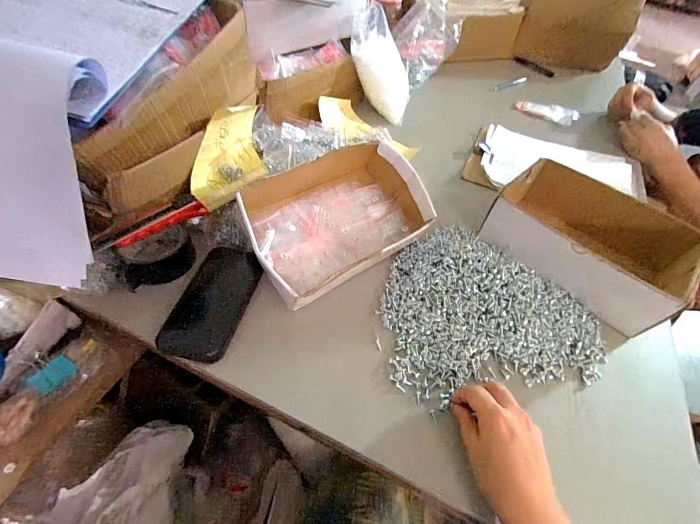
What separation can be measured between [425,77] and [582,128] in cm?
42.8

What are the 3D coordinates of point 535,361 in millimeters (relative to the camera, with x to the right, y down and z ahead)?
(231, 124, 415)

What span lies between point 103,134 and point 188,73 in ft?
0.447

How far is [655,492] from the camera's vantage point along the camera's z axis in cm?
34.8

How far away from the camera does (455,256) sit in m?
0.473

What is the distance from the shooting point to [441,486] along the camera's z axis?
0.326 m

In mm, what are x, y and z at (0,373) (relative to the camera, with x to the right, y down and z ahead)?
(-392, 125, 374)

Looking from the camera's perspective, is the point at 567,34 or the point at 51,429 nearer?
the point at 51,429

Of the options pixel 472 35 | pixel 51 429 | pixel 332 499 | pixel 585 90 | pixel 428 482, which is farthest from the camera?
pixel 585 90

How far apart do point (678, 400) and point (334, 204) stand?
1.648 feet

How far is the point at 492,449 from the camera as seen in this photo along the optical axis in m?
0.299

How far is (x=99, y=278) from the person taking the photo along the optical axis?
0.435m

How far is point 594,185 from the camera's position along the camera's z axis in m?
0.548

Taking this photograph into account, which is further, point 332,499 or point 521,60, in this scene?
point 521,60

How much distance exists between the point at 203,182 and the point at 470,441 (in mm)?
510

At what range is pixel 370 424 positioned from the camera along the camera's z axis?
363 mm

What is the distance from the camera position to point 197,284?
0.457 meters

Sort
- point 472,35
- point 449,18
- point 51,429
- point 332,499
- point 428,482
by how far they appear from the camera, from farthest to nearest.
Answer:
point 472,35 > point 449,18 > point 332,499 > point 51,429 > point 428,482

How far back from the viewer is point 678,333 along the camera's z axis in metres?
1.687

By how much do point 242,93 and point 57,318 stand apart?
42.1 centimetres

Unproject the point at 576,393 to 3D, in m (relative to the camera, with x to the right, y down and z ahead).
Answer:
(0.272, 0.157, 0.399)

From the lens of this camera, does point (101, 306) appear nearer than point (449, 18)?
Yes

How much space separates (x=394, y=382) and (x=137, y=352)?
14.53 inches
